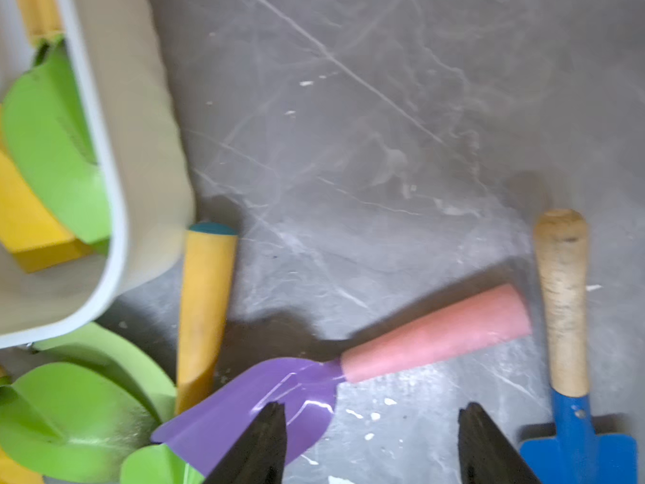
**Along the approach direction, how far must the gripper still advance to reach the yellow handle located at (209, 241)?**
about 8.7 centimetres

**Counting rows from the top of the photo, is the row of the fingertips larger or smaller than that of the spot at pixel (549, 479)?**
smaller

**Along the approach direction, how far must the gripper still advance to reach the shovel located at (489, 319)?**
about 6.5 centimetres

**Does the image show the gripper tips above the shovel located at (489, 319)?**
no

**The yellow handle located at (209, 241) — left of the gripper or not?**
yes

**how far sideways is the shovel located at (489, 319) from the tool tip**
right: 6.0 centimetres

